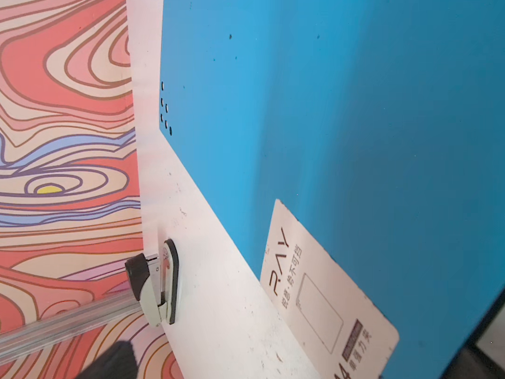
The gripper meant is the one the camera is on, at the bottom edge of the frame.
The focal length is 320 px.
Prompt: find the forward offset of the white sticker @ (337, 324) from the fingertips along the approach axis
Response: About 3 cm, forward only.

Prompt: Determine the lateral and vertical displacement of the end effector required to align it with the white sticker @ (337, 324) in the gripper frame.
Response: You'd move 2 cm to the right and 2 cm down.

